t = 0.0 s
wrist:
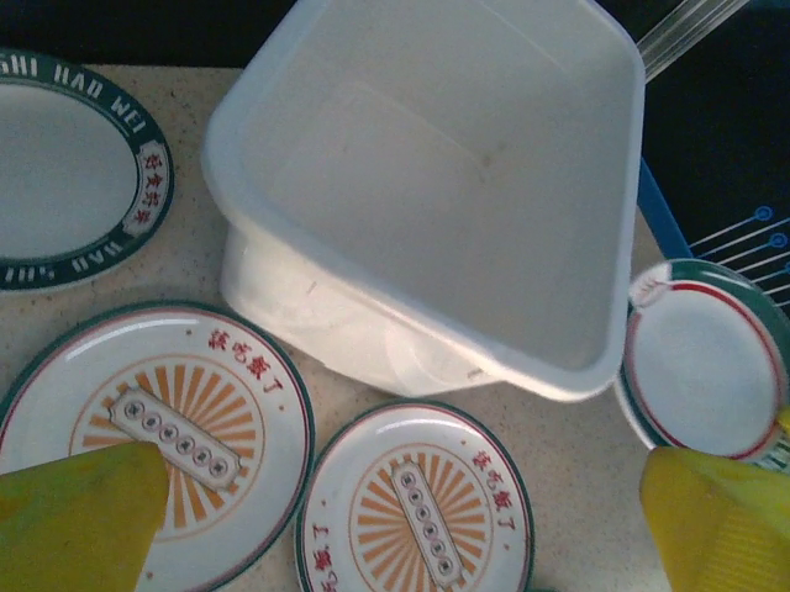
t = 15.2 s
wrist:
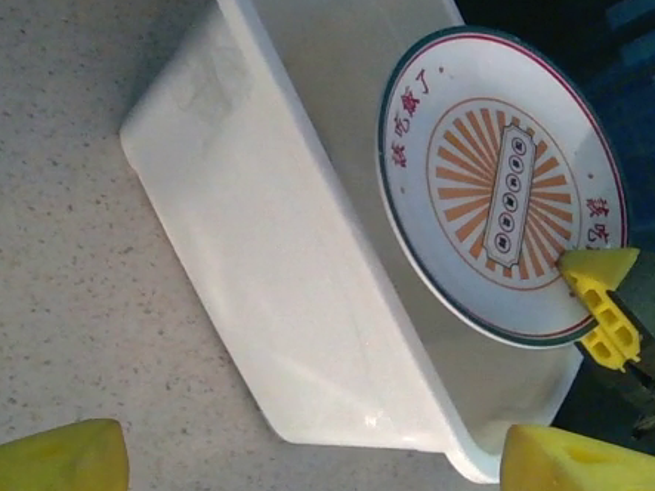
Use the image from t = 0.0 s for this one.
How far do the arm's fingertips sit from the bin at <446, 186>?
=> 0.416 m, roughly.
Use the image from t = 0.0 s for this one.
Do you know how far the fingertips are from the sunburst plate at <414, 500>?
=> I estimate 0.291 m.
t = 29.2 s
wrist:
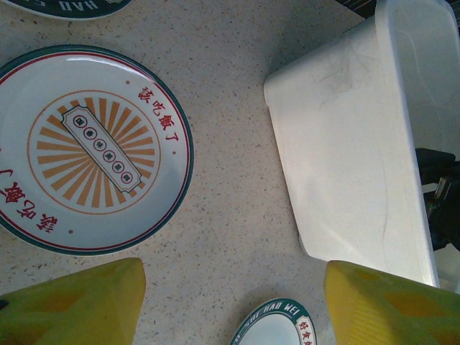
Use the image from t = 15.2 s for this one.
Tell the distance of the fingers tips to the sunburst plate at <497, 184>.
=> The sunburst plate at <497, 184> is 0.256 m away.
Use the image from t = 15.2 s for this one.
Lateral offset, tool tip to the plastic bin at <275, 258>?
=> 0.022 m left to line up with the plastic bin at <275, 258>.
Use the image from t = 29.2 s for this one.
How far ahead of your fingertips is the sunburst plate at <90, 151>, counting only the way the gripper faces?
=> 0.158 m more.
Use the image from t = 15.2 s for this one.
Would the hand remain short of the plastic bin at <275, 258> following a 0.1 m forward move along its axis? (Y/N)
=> Y.
